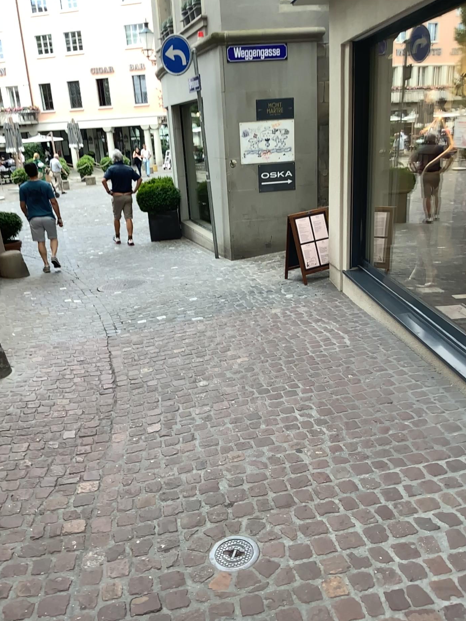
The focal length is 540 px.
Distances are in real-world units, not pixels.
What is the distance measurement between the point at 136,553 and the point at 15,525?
623 mm

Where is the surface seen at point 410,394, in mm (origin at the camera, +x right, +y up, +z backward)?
(1126, -533, -3409)

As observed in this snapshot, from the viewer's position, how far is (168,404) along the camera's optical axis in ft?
11.8

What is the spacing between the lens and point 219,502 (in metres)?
2.56

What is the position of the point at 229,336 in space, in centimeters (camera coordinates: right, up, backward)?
(-3, -23, -478)

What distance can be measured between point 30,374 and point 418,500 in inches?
120

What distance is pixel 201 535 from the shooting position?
235cm

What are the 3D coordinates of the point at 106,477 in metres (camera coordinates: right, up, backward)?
(-0.67, -0.88, -2.83)

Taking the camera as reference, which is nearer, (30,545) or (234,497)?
(30,545)

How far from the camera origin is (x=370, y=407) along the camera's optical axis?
330 centimetres

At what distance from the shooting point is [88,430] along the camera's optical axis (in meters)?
3.34

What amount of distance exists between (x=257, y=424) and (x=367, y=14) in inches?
142

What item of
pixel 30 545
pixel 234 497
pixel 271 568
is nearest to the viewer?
pixel 271 568

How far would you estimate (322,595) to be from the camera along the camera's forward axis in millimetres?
1971

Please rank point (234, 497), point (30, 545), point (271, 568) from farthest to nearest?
point (234, 497)
point (30, 545)
point (271, 568)

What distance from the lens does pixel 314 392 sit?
3.58 meters

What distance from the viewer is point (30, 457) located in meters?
3.05

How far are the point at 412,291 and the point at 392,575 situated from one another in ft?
10.1

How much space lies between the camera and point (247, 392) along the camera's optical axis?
12.1ft

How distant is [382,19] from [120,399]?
3567 millimetres

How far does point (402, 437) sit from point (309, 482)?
0.65 metres

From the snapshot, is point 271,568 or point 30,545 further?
point 30,545
